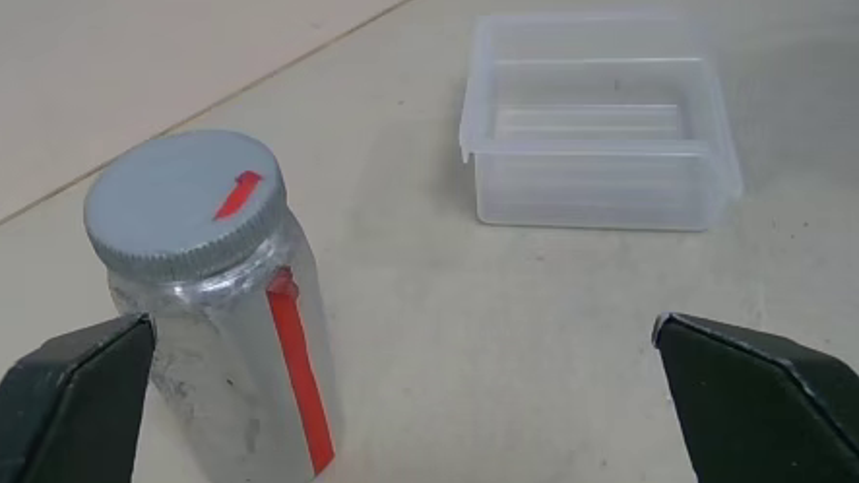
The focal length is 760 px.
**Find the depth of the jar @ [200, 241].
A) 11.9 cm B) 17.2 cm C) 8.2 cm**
B)

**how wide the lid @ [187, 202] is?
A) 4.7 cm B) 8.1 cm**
A)

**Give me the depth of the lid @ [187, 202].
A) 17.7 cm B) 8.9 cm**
A)

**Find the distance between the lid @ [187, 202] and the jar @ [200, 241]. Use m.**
0.012 m

